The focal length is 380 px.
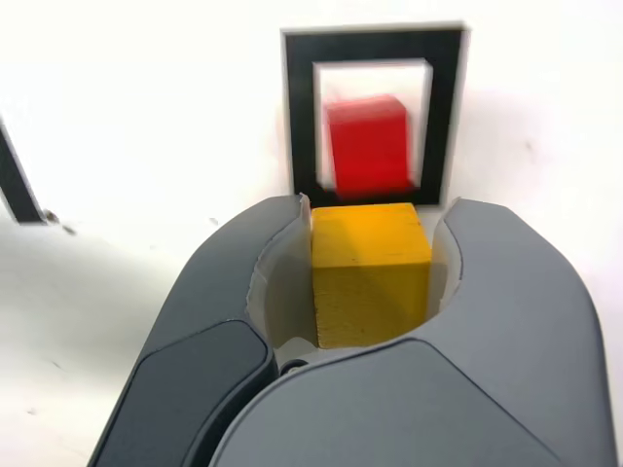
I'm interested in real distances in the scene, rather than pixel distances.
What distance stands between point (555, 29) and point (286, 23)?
0.139 m

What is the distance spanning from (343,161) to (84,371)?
0.294 m

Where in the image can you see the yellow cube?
[371, 273]

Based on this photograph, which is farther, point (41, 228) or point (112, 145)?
point (41, 228)

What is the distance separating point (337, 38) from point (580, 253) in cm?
21.6

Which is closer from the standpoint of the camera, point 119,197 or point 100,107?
point 100,107

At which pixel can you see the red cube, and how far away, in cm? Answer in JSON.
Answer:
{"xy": [369, 143], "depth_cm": 18.4}

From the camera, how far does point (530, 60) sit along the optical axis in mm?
202

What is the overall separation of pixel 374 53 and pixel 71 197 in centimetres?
20.7

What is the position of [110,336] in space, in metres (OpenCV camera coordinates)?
(-0.159, 0.082, 0.304)

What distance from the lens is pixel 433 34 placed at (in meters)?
0.197

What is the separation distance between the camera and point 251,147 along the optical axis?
8.95 inches

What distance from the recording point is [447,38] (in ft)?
0.648

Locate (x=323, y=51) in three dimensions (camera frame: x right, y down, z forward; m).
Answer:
(0.008, -0.097, 0.201)

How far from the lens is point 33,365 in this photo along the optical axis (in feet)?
1.056

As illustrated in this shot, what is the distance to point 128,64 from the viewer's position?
0.676 ft

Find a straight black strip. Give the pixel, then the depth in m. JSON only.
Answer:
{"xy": [18, 182], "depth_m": 0.240}

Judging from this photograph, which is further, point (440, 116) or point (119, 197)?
point (119, 197)

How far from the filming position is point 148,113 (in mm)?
218

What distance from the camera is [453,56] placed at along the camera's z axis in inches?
7.95
